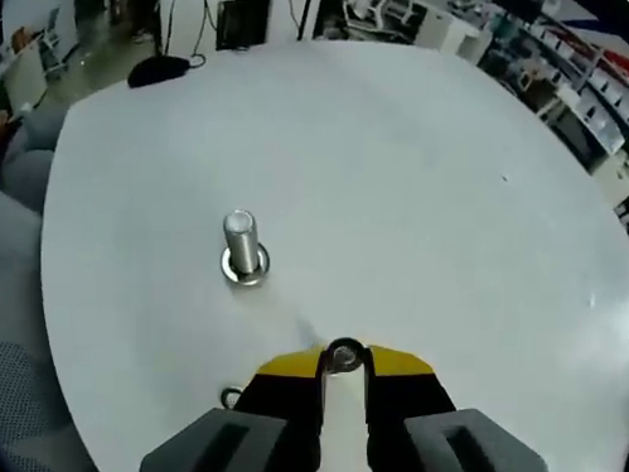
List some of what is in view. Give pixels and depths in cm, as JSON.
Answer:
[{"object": "tall stud", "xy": [241, 245], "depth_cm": 15.2}]

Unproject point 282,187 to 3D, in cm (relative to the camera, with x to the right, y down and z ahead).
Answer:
(-3.0, -4.6, 25.0)

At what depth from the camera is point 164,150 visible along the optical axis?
0.254 metres

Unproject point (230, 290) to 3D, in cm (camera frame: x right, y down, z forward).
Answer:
(-6.4, 4.1, 19.1)

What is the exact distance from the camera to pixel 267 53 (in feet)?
1.370

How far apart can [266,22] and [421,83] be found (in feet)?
5.666

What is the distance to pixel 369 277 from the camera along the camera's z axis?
0.706 feet

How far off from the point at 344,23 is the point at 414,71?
2.267 metres

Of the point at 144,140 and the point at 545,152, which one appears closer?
the point at 144,140

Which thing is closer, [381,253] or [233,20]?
[381,253]

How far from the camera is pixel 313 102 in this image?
1.107ft

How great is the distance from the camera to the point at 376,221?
0.245 metres

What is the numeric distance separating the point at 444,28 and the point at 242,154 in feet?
11.047

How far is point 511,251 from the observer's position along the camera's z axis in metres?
0.257

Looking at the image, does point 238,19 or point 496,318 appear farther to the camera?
point 238,19

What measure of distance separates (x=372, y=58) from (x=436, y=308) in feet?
1.738

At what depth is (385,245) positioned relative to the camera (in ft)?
0.765

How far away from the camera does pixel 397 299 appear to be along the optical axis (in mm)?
208
